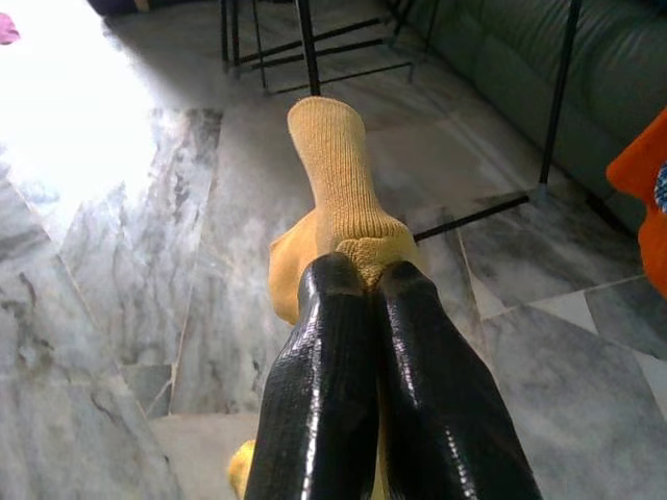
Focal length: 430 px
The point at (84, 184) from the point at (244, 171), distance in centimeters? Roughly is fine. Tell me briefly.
Between the point at (84, 184) and the point at (244, 171), the distance is 37 cm.
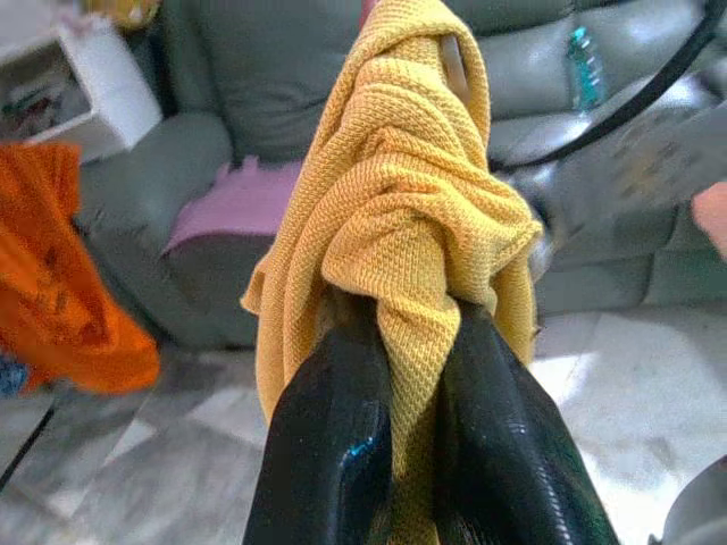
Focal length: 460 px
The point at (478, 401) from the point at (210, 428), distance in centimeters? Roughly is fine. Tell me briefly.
Between the point at (478, 401) and the point at (210, 428), the distance is 116 cm.
